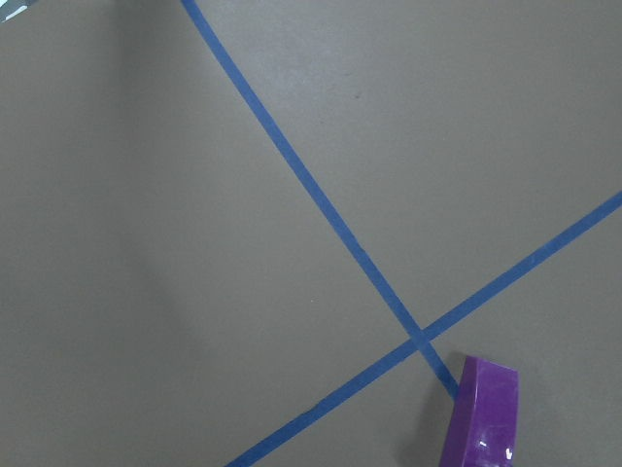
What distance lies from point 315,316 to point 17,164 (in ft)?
0.862

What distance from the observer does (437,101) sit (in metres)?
0.374

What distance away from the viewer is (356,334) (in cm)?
33.9

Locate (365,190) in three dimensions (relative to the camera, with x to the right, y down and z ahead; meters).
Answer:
(0.043, -0.037, 0.359)

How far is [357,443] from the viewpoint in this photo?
0.325 metres

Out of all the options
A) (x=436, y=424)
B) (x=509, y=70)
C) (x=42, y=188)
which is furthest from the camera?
(x=509, y=70)

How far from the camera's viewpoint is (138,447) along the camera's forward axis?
0.321 metres

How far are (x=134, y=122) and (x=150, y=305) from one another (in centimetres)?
14.7

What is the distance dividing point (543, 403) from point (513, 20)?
1.032 ft

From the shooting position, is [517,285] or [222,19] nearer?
[517,285]

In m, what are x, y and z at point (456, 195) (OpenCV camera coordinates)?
(0.115, -0.033, 0.360)

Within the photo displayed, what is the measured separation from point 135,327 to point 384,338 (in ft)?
0.608

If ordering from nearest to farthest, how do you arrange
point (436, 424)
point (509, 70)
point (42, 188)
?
point (436, 424), point (42, 188), point (509, 70)

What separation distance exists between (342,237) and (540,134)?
0.611ft

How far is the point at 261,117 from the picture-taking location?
0.368 metres

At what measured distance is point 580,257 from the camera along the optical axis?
0.354 meters

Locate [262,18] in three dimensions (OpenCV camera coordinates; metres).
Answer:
(-0.041, -0.184, 0.384)

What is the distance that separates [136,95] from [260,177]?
0.123 m

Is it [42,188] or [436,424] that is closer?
[436,424]

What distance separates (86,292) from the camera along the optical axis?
1.112 feet

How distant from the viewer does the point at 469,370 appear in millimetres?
324

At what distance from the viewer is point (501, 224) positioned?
0.357 m
